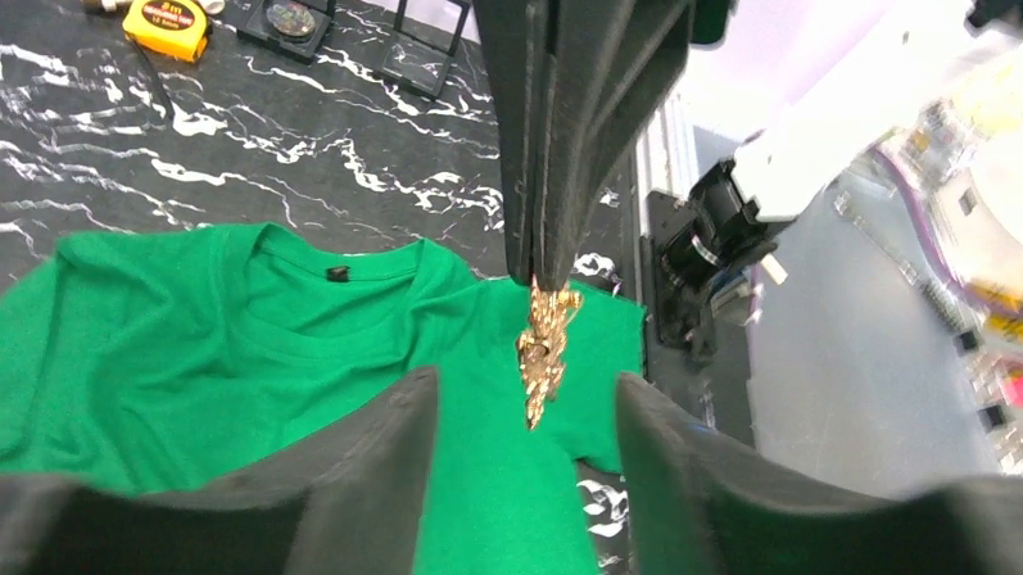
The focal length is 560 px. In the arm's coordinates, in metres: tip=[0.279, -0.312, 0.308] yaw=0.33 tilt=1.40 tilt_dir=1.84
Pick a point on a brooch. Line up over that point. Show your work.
Brooch: at (544, 352)
Where the gripper would land: (522, 379)
Gap right in the picture ≈ 0.001 m
Gap up in the picture ≈ 0.003 m
Picture right, in the arm's axes = (cos(yaw), sin(yaw)) = (cos(0.33), sin(0.33)) = (0.946, 0.324)
Picture up, in the arm's axes = (-sin(yaw), cos(yaw)) = (-0.324, 0.946)
Move = gap right × picture right + gap up × picture up = 0.001 × (0.946, 0.324) + 0.003 × (-0.324, 0.946) = (0.000, 0.003) m
Target = tip + move = (0.279, -0.312) + (0.000, 0.003) = (0.279, -0.309) m
Length of the move = √(0.000² + 0.003²) = 0.003 m
Lined up before moving (within 0.02 m)? 0.003 < 0.02, so yes
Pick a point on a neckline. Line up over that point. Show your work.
Neckline: at (334, 274)
Where the gripper would land: (522, 379)
Gap right in the picture ≈ -0.058 m
Gap up in the picture ≈ 0.189 m
Picture right, in the arm's axes = (cos(yaw), sin(yaw)) = (cos(0.33), sin(0.33)) = (0.946, 0.324)
Picture up, in the arm's axes = (-sin(yaw), cos(yaw)) = (-0.324, 0.946)
Move = gap right × picture right + gap up × picture up = -0.058 × (0.946, 0.324) + 0.189 × (-0.324, 0.946) = (-0.116, 0.160) m
Target = tip + move = (0.279, -0.312) + (-0.116, 0.160) = (0.163, -0.152) m
Length of the move = √((-0.116)² + 0.160²) = 0.198 m
Lined up before moving (within 0.02 m)? 0.198 ≥ 0.02, so no
